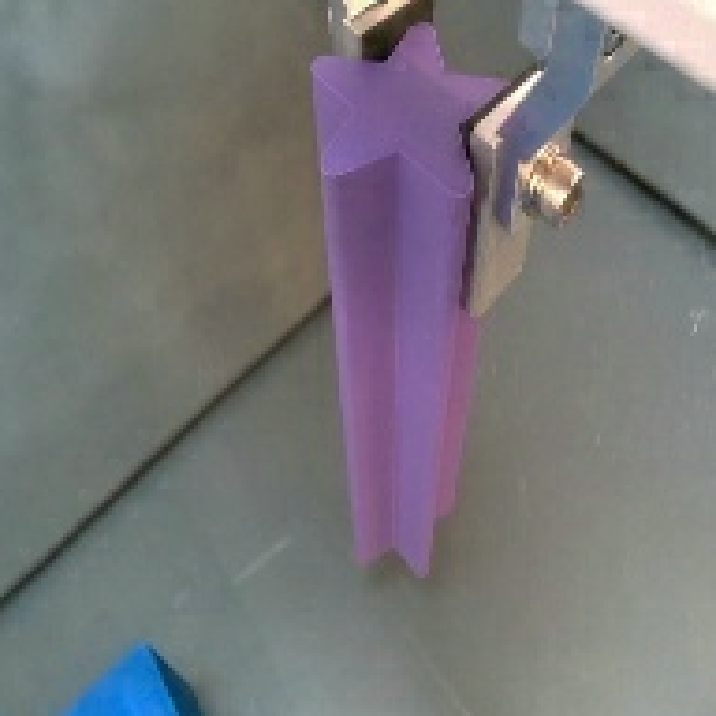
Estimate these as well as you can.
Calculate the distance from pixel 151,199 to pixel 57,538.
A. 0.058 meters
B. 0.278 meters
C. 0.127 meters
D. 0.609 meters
C

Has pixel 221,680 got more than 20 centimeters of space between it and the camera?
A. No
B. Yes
B

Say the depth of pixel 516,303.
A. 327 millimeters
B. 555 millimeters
A

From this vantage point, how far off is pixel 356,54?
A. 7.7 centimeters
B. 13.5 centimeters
B

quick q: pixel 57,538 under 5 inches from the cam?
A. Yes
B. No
B

